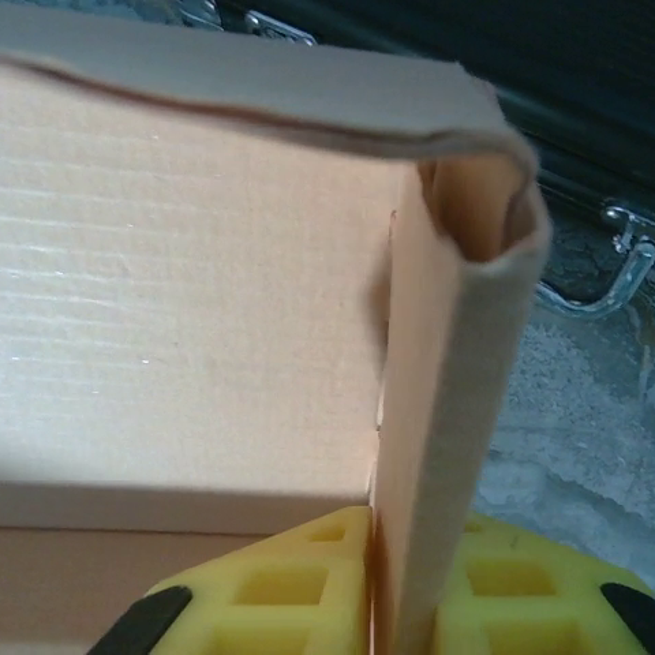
The approach-axis offset between the TCP and the cardboard seen at column 178, row 198 is 2 cm.
Aligning the fingers with the cardboard seen at column 178, row 198, as seen in the wrist camera, takes a vertical move of 5 cm up.
The lateral move that lines the hand up with the cardboard seen at column 178, row 198 is 4 cm left.
